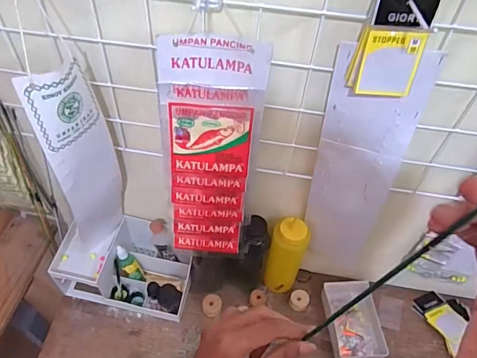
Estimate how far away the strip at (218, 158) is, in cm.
54.4
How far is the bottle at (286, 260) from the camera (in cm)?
73.0
